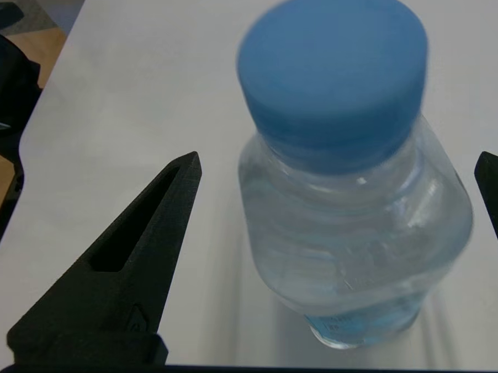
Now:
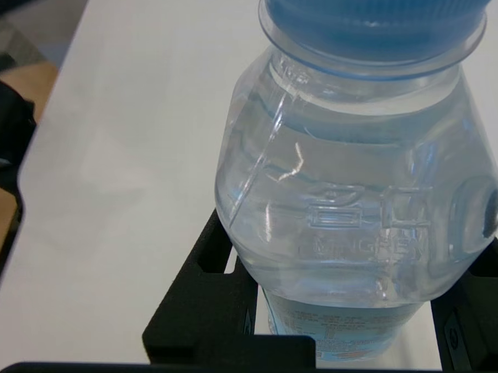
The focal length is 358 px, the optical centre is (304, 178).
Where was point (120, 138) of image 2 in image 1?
[129, 110]
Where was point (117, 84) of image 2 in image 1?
[128, 53]
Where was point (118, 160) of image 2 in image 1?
[126, 133]
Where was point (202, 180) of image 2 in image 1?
[215, 161]
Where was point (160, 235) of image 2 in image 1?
hidden
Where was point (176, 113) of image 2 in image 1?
[191, 88]
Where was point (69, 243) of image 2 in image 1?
[69, 219]
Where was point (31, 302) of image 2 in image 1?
[25, 280]
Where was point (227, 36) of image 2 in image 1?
[248, 10]
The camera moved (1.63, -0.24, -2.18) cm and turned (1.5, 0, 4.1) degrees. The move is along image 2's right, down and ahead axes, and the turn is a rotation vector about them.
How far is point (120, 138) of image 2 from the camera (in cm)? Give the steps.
Same point in image 1: (129, 110)
Lens distortion: small
Without the rotation = (129, 110) rotated by (-1.5, 0, -4.1) degrees = (126, 132)
Disparity in x = 126 - 120 = 6 px, too small to triangulate
Depth by eye ≈ 34.4 cm
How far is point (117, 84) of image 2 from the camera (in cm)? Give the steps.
Same point in image 1: (128, 53)
Lens distortion: small
Without the rotation = (128, 53) rotated by (-1.5, 0, -4.1) degrees = (121, 76)
Disparity in y = 76 - 84 = -8 px, too small to triangulate
Depth by eye ≈ 39.0 cm
